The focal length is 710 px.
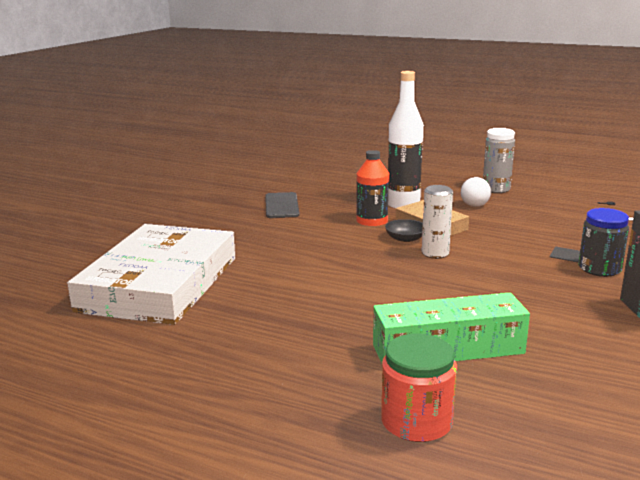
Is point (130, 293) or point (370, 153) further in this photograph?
point (370, 153)

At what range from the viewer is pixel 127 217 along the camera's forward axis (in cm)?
160.3

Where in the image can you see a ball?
(475,192)

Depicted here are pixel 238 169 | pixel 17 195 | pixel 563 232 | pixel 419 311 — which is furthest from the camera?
pixel 238 169

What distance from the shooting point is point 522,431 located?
34.87 inches

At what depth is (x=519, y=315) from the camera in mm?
1023

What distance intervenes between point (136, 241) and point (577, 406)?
811mm

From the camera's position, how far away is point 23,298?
1.241 meters

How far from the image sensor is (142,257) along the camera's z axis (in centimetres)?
125.6

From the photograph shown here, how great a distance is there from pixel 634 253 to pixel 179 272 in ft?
2.441

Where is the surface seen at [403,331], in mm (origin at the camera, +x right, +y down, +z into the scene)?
(117, 128, 1000)

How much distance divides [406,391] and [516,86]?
2388mm

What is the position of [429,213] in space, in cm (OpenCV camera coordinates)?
(20.5, -5.0, 133.8)

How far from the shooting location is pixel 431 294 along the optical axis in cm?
123.3

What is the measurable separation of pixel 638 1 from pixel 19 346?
152.50 inches

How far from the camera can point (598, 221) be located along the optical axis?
4.114 feet

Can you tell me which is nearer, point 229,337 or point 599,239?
point 229,337

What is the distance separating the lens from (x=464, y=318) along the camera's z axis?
1.013 metres
